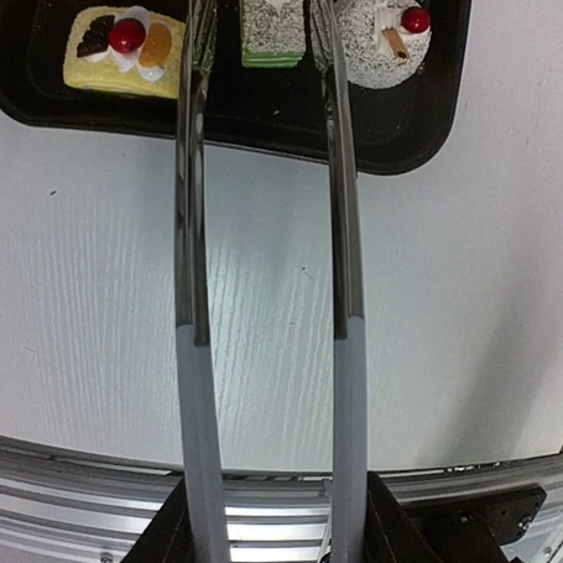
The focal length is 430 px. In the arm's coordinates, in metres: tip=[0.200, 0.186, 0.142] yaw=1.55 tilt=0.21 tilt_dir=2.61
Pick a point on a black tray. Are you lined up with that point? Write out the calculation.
Black tray: pixel (260, 109)
Where the gripper would land: (251, 299)
Gap right in the image ~ 0.006 m
Gap up in the image ~ 0.102 m
Image right, in the arm's axes = (cos(yaw), sin(yaw)) = (cos(1.55), sin(1.55)) = (0.021, 1.000)
Image up, in the arm's axes = (-sin(yaw), cos(yaw)) = (-1.000, 0.021)
Move = gap right * image right + gap up * image up = 0.006 * (0.021, 1.000) + 0.102 * (-1.000, 0.021) = (-0.102, 0.008) m
Target = tip + move = (0.200, 0.186) + (-0.102, 0.008) = (0.098, 0.194) m
Length of the move = sqrt((-0.102)**2 + 0.008**2) = 0.102 m
Lined up (within 0.02 m)? 0.102 >= 0.02, so no
